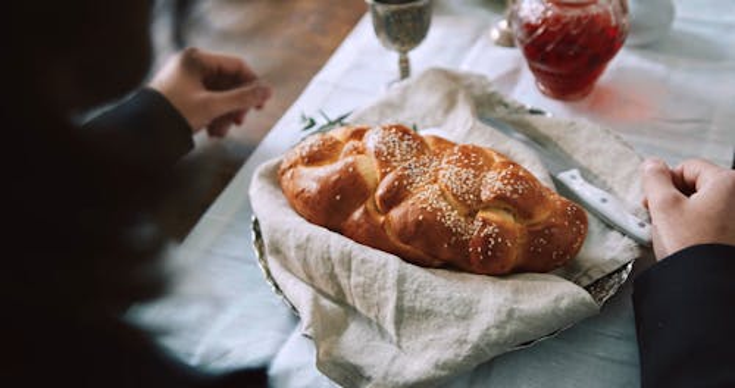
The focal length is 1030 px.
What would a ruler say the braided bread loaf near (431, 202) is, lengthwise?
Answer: 27 centimetres
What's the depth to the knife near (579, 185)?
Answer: 98 centimetres
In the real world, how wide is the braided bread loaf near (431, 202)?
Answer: 11 centimetres
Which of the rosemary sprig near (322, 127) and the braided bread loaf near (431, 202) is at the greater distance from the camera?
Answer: The rosemary sprig
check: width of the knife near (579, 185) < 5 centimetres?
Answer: Yes
